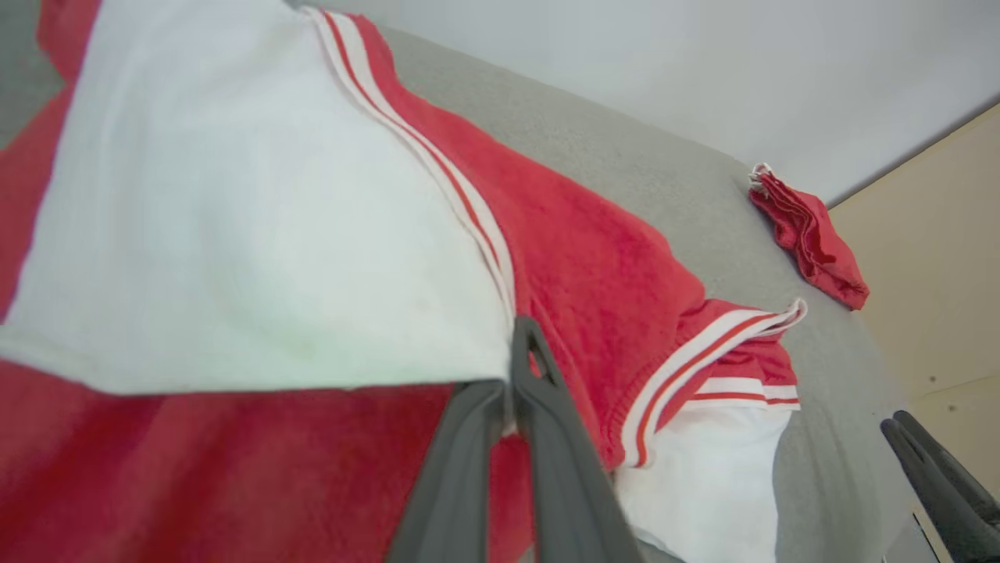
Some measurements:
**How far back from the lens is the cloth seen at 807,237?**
39.6 cm.

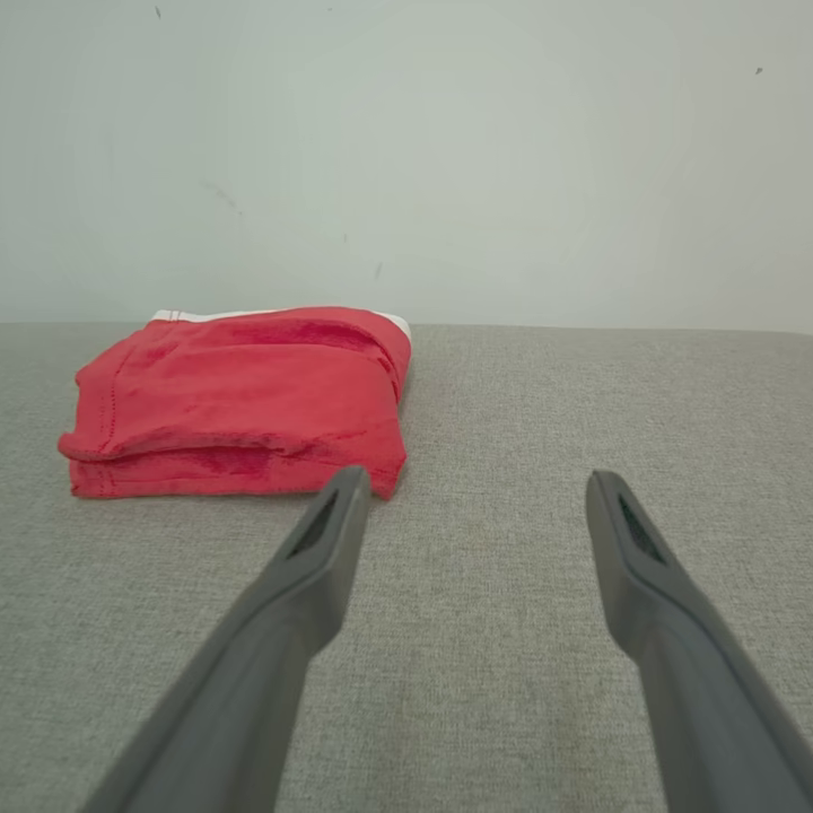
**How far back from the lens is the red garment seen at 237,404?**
24.3 cm.

